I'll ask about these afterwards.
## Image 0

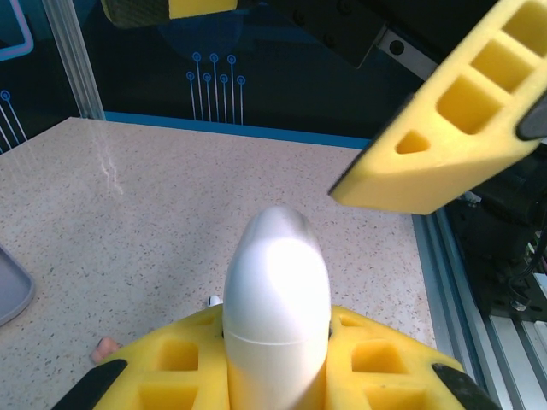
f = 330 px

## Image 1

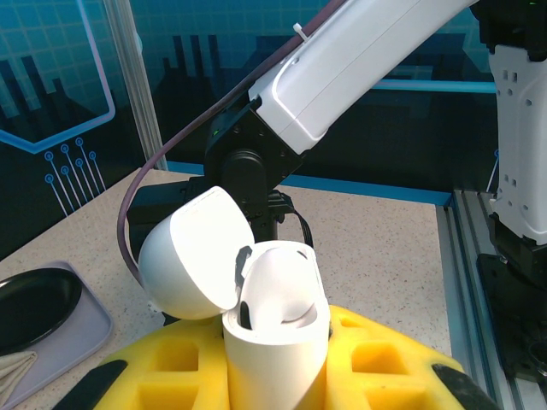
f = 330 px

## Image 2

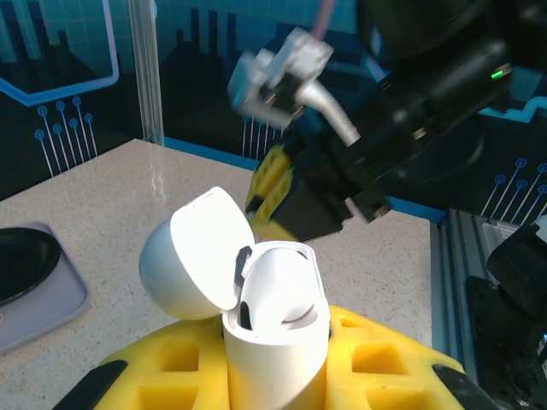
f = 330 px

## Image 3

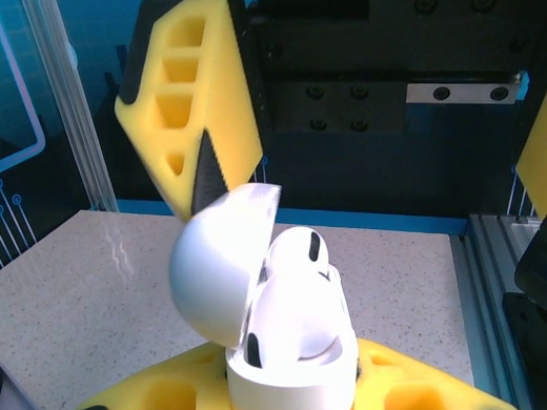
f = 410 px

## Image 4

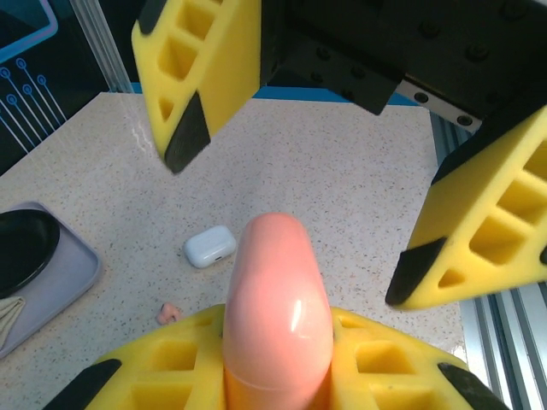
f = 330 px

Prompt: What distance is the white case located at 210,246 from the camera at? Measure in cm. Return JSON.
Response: {"result_cm": 39}

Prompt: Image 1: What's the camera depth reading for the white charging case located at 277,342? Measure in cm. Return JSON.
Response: {"result_cm": 6}

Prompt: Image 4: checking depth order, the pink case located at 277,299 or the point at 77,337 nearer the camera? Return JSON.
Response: {"result": "pink case located at 277,299"}

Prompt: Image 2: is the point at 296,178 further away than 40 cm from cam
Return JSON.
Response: {"result": false}

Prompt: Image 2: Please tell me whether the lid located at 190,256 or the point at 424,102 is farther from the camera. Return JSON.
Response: {"result": "point at 424,102"}

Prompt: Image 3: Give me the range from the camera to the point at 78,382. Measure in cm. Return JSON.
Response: {"result_cm": 46}

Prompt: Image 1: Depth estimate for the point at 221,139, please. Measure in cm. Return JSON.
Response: {"result_cm": 23}

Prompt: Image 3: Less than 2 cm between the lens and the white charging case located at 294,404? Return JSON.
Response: {"result": false}

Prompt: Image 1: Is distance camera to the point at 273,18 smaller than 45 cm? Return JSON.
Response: {"result": false}

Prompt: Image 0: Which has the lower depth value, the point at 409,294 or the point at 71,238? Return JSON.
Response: {"result": "point at 409,294"}

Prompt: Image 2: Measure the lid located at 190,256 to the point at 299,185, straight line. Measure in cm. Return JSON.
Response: {"result_cm": 16}

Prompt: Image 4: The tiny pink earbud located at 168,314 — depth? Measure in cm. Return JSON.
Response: {"result_cm": 35}

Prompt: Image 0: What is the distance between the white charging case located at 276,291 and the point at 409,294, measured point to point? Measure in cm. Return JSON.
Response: {"result_cm": 35}

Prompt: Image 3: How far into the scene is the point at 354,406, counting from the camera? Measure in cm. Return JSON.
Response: {"result_cm": 6}

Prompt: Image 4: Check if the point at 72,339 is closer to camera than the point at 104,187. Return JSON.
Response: {"result": true}

